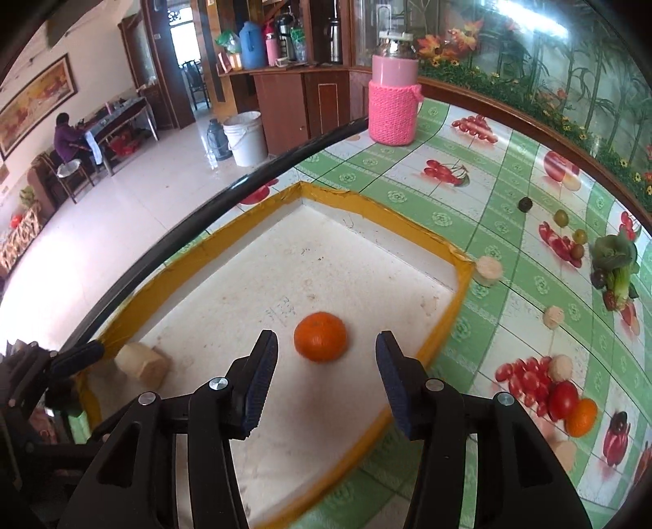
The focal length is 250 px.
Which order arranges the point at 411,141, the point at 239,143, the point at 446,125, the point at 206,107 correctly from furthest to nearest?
1. the point at 206,107
2. the point at 239,143
3. the point at 446,125
4. the point at 411,141

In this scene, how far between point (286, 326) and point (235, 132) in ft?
5.760

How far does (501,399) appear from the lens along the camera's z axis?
61 millimetres

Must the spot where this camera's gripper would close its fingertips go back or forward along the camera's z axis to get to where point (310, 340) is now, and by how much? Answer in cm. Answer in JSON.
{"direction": "forward", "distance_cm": 2.4}

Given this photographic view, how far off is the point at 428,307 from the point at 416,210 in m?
0.118

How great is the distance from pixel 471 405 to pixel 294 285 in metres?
0.163

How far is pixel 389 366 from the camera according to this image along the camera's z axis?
0.093 metres

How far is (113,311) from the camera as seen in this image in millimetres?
197

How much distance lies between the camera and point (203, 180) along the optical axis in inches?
66.78

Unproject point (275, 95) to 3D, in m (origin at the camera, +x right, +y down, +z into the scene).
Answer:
(-0.286, -1.043, 1.192)

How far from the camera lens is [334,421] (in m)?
0.142

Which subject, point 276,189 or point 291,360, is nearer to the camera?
point 291,360

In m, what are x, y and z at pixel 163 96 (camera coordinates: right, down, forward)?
(-2.201, -2.398, 2.256)

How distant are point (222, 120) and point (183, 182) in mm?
662

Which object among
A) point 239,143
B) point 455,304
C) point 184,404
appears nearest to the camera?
point 184,404

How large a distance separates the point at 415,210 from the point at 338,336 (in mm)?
171

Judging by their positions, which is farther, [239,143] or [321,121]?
[239,143]

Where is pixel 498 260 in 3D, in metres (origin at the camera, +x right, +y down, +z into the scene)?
(0.178, -0.011, 0.210)

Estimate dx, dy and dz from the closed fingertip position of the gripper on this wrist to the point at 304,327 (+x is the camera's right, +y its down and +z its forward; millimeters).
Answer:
(-14, 0, 29)

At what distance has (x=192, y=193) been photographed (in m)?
1.611

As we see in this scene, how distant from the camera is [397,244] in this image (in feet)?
0.674

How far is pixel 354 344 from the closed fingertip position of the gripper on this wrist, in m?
0.052

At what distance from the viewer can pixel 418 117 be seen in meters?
0.410

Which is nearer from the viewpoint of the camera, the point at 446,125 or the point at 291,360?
the point at 291,360

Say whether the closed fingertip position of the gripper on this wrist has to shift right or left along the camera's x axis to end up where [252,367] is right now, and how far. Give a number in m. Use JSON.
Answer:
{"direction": "left", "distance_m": 0.028}

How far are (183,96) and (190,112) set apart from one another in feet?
0.927

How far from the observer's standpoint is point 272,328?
0.185 m
